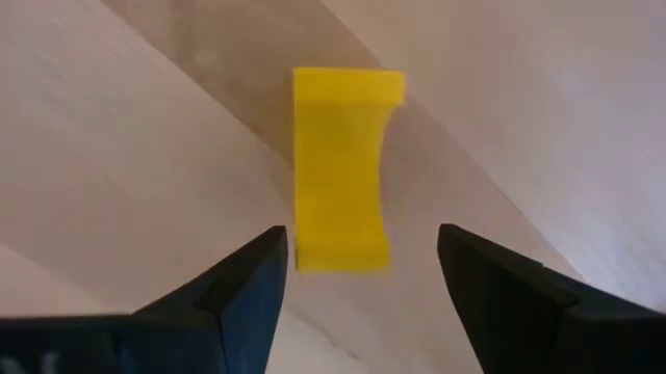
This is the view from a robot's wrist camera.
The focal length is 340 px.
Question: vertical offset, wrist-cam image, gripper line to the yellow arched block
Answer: About 2.5 centimetres up.

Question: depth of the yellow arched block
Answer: The depth is 10.4 centimetres.

